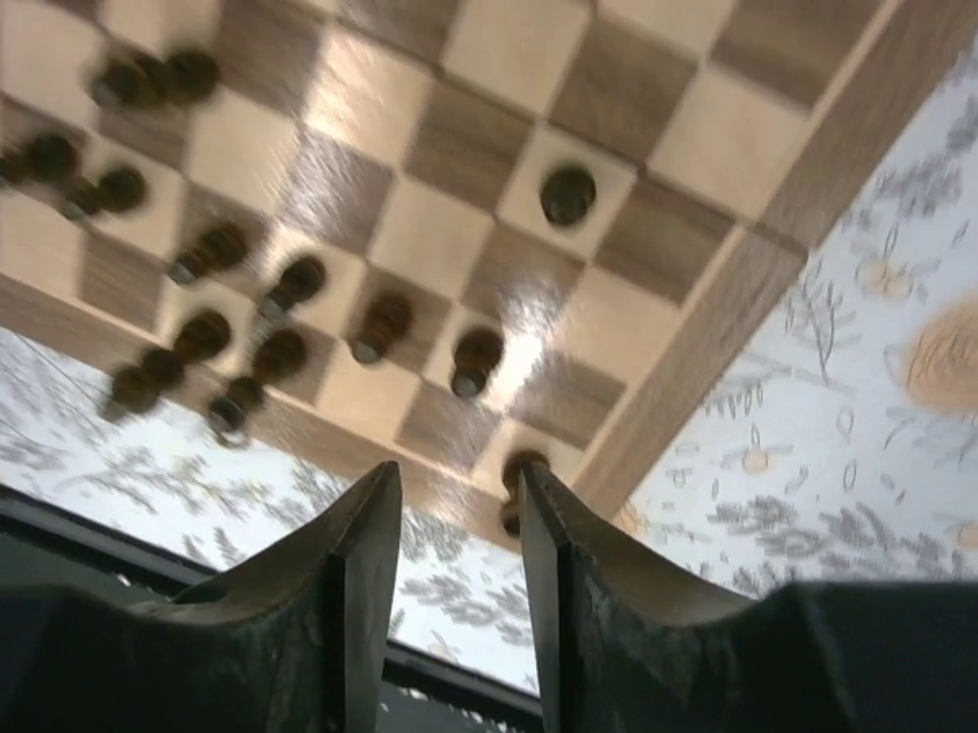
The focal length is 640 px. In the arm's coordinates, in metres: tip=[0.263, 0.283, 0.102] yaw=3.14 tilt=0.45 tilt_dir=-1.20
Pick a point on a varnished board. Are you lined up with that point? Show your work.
Varnished board: at (382, 137)
Spot straight below the gripper: (482, 400)
Offset right in the picture ≈ -0.032 m
Offset up in the picture ≈ 0.070 m
Picture right, in the arm's axes = (cos(yaw), sin(yaw)) = (cos(3.14), sin(3.14)) = (-1.000, 0.002)
Picture up, in the arm's axes = (-sin(yaw), cos(yaw)) = (-0.002, -1.000)
Move = offset right × picture right + offset up × picture up = -0.032 × (-1.000, 0.002) + 0.070 × (-0.002, -1.000) = (0.032, -0.070) m
New position = tip + move = (0.263, 0.283) + (0.032, -0.070) = (0.295, 0.213) m
Length of the move = √(0.032² + (-0.070)²) = 0.077 m
Lined up (within 0.02 m)? 0.077 ≥ 0.02, so no
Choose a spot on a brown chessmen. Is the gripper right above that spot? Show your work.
Brown chessmen: at (139, 383)
Spot straight below the gripper: (482, 400)
Offset right in the picture ≈ -0.095 m
Offset up in the picture ≈ 0.009 m
Picture right, in the arm's axes = (cos(yaw), sin(yaw)) = (cos(3.14), sin(3.14)) = (-1.000, 0.002)
Picture up, in the arm's axes = (-sin(yaw), cos(yaw)) = (-0.002, -1.000)
Move = offset right × picture right + offset up × picture up = -0.095 × (-1.000, 0.002) + 0.009 × (-0.002, -1.000) = (0.095, -0.009) m
New position = tip + move = (0.263, 0.283) + (0.095, -0.009) = (0.358, 0.274) m
Length of the move = √(0.095² + (-0.009)²) = 0.095 m
Lined up (within 0.02 m)? 0.095 ≥ 0.02, so no
